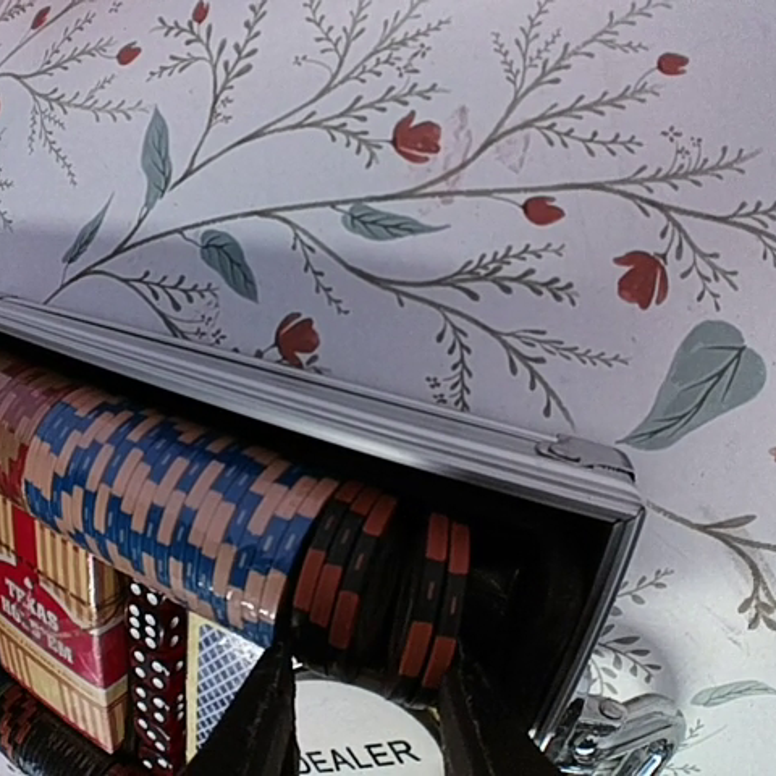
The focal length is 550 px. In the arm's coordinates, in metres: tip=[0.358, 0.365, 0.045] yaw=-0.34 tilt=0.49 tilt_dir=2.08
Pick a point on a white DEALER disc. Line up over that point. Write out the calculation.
White DEALER disc: pixel (351, 731)
Where the gripper would land: (363, 667)
Error right in the picture: about -0.006 m
Error up in the picture: about -0.023 m
Picture right, in the arm's axes = (cos(yaw), sin(yaw)) = (cos(-0.34), sin(-0.34)) = (0.943, -0.333)
Picture up, in the arm's axes = (-sin(yaw), cos(yaw)) = (0.333, 0.943)
Move = error right * picture right + error up * picture up = -0.006 * (0.943, -0.333) + (-0.023) * (0.333, 0.943) = (-0.013, -0.020) m
Goal = tip + move = (0.358, 0.365) + (-0.013, -0.020) = (0.345, 0.345) m
Distance to move = sqrt((-0.013)^2 + (-0.020)^2) = 0.024 m
Lined up before the move (within 0.02 m)? 0.024 >= 0.02, so no
